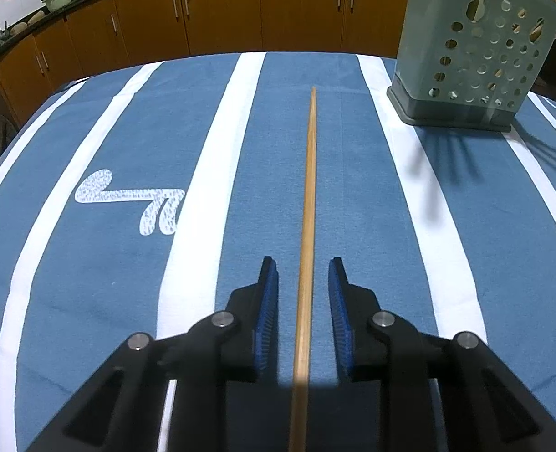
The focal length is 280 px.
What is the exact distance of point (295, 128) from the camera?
0.19m

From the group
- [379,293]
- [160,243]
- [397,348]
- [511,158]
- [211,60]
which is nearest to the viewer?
[397,348]

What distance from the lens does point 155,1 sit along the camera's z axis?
2.993ft

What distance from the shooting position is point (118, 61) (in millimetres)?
1180

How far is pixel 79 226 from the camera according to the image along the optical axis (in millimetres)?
153

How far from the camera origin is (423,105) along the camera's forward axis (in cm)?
18.1

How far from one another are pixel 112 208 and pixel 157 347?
12.5cm

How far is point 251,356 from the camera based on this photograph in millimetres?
69

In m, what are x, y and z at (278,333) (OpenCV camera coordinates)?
(0.000, 0.047, 0.117)

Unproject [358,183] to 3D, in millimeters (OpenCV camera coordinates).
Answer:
(48, -25, 162)

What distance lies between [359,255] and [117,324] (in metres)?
0.13

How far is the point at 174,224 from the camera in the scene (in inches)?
5.98

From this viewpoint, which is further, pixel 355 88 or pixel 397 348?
pixel 355 88

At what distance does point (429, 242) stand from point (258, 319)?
0.342 ft

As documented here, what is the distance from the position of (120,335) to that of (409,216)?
0.17m

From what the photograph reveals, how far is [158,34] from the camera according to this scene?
1070 mm

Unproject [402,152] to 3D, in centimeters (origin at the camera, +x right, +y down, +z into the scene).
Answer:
(8.7, -5.1, 17.7)

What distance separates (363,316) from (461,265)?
0.09 m

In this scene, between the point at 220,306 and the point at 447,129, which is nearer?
the point at 220,306

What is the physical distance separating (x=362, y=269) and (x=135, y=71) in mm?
337

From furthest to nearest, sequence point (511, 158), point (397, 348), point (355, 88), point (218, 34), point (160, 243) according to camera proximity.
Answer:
point (218, 34) → point (355, 88) → point (511, 158) → point (160, 243) → point (397, 348)

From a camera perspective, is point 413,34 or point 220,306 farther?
point 413,34

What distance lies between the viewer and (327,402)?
0.323 ft
